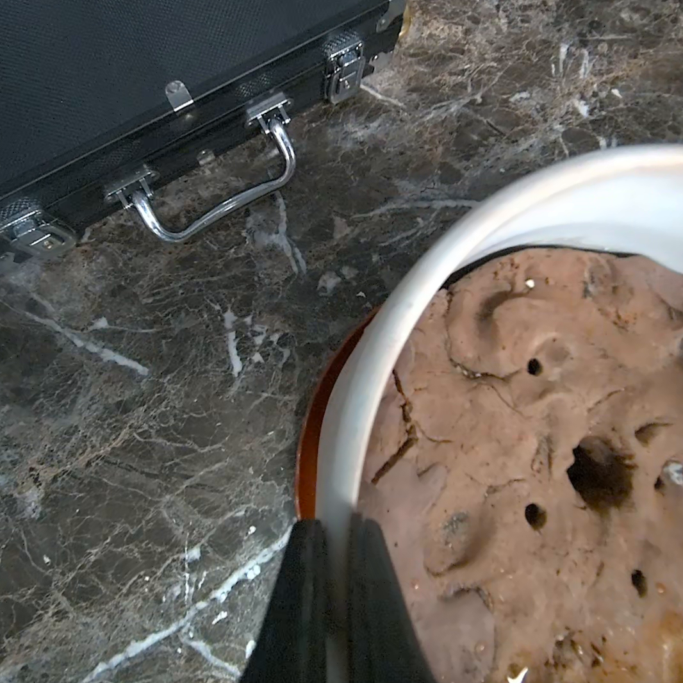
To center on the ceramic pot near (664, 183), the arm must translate right.
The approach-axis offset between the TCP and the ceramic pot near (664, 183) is 2.3 inches.
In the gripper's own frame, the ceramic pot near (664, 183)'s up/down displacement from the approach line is 2.4 inches up.
